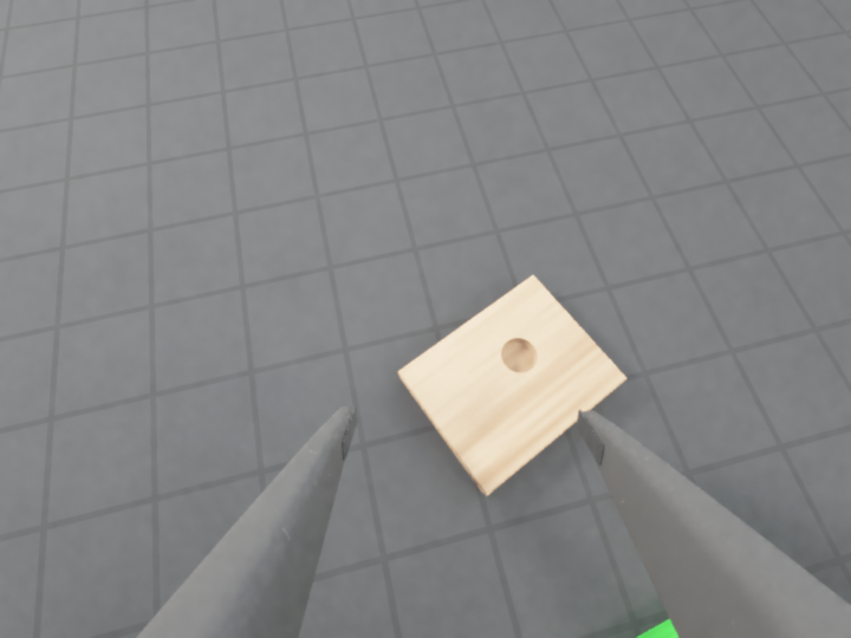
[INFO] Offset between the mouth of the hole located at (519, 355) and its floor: 0.006 m
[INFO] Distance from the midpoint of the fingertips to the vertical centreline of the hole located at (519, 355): 0.031 m
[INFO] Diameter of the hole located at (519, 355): 0.013 m
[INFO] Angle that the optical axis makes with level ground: 71°
